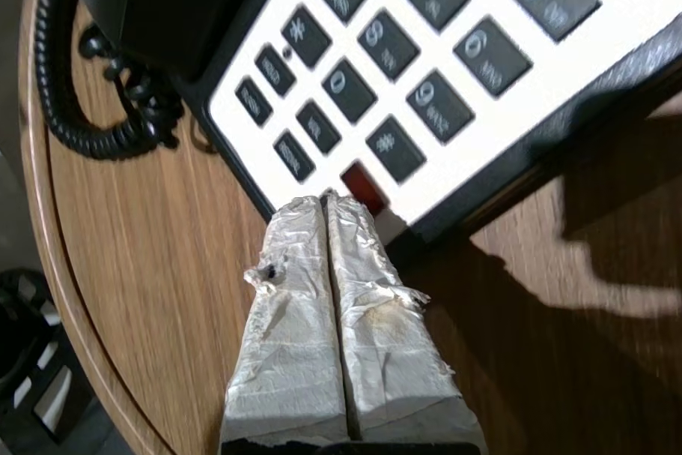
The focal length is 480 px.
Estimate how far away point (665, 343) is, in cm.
12.8
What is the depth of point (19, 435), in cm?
47.9
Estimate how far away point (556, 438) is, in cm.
14.8
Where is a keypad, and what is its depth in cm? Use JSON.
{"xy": [486, 50], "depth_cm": 10.3}
